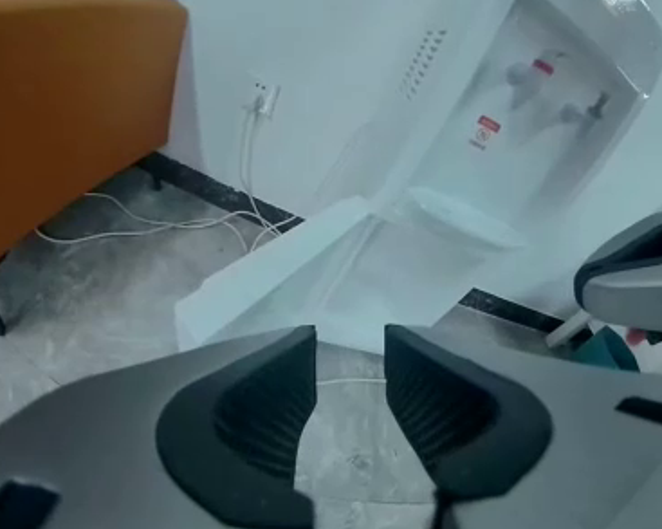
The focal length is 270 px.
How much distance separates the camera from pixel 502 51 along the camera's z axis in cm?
21.7

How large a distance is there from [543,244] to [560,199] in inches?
19.37

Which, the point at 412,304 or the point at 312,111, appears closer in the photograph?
the point at 312,111

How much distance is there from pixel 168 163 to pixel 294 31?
0.559 m

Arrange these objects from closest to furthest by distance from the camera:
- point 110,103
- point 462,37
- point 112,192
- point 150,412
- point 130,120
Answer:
point 150,412, point 462,37, point 110,103, point 130,120, point 112,192

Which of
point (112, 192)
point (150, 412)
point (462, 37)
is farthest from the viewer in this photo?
point (112, 192)

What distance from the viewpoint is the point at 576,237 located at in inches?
26.59

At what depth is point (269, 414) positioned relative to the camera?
9.4 cm

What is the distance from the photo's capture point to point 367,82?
1.586 ft

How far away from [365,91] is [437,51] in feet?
0.811

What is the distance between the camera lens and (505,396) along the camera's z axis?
0.052 metres

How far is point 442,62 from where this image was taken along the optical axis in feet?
0.813

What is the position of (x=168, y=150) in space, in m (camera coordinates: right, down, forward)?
(-0.499, -0.318, 0.705)

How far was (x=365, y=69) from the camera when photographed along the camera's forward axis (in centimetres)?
46.5

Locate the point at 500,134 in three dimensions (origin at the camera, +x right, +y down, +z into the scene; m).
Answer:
(0.231, -0.166, 0.295)

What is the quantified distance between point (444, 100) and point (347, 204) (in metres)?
0.187

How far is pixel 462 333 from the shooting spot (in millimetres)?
858

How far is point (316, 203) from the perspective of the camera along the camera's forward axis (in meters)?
0.734

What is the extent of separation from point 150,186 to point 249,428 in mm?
906

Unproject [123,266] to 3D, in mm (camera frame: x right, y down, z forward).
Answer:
(-495, 27, 580)

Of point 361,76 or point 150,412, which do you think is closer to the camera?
point 150,412

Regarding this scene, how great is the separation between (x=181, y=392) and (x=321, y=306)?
1.822ft

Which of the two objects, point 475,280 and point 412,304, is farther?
point 412,304
